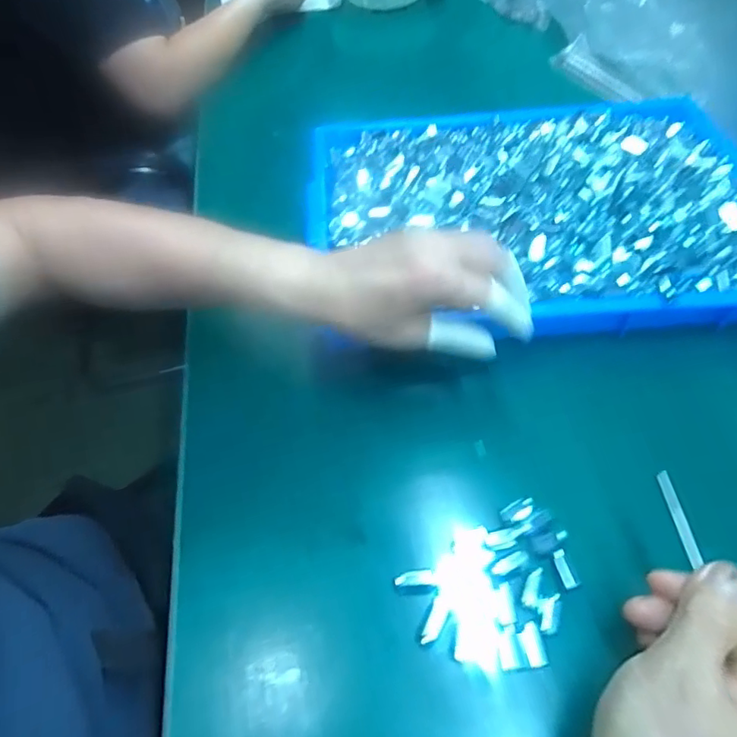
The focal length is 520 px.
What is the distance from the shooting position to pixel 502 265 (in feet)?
1.09

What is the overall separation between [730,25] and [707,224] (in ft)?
0.89

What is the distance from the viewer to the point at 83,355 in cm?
125.9

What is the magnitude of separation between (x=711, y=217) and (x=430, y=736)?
1.402ft

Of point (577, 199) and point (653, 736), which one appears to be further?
point (577, 199)

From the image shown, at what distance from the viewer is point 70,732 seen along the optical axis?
13.47 inches

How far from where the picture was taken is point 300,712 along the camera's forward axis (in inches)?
12.96

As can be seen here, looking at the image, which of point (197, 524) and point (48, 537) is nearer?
point (197, 524)

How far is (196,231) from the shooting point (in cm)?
34.6

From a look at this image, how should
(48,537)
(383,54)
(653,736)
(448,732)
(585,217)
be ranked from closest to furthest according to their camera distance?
(653,736) → (448,732) → (585,217) → (48,537) → (383,54)

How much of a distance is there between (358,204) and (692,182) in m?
0.29

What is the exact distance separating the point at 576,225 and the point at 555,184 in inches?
1.51

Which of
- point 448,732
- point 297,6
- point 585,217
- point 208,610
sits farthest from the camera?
point 297,6

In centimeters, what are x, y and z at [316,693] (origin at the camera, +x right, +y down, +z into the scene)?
(-3.2, 18.6, 33.3)

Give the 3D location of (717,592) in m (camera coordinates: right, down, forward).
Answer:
(0.169, 0.105, 0.277)

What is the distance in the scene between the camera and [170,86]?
648mm

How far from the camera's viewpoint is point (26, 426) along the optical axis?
3.811 ft

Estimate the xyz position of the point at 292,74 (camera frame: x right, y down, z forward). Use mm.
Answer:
(-128, -496, 801)

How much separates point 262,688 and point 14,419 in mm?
1107

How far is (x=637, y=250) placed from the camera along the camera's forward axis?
0.42 metres

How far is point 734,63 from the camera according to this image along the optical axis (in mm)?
524

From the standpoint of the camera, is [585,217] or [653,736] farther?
[585,217]

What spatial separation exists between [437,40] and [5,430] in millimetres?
1215
